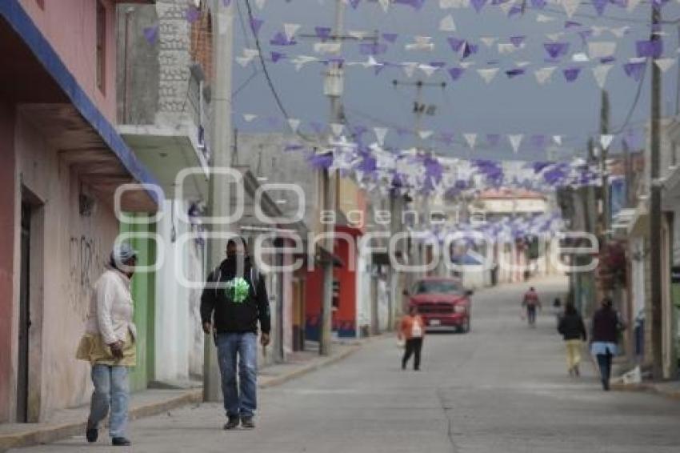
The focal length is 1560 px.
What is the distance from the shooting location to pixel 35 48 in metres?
12.0

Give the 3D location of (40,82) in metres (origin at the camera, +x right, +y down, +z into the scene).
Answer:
(-2.59, -1.24, 13.45)

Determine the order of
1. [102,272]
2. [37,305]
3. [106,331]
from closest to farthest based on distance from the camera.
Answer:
[106,331], [37,305], [102,272]

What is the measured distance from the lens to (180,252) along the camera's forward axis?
28.8m

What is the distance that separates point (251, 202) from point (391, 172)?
18.4 meters

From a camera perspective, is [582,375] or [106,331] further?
[582,375]

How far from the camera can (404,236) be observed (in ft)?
257

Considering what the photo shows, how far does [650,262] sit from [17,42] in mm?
22721

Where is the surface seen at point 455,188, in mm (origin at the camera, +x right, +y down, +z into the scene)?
(4916, -1616, 66188)

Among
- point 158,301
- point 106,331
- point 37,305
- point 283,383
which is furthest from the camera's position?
point 283,383

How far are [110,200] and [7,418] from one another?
280 inches

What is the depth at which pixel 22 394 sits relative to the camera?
16.1 metres

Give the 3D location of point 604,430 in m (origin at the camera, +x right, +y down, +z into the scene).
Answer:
(2.81, 2.16, 16.52)

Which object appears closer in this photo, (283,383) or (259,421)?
(259,421)

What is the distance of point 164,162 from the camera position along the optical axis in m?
24.9

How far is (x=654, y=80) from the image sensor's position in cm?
3039

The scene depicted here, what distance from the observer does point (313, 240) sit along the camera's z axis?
4616cm

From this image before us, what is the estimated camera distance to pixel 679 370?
31688 millimetres

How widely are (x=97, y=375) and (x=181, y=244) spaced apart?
15412 millimetres

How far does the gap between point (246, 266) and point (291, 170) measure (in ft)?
130

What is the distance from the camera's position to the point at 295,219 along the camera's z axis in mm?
44281

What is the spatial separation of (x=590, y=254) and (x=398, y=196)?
36.9 feet

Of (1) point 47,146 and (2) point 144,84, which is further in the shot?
(2) point 144,84
